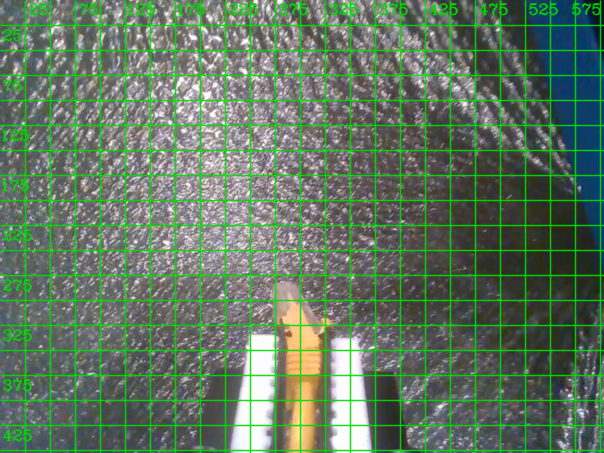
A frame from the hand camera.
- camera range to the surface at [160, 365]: 32.1cm
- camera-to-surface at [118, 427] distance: 31.2cm
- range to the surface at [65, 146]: 34.0cm
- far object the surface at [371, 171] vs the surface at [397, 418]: the surface at [371, 171]
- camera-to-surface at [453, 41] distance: 39.0cm
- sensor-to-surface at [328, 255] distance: 34.7cm
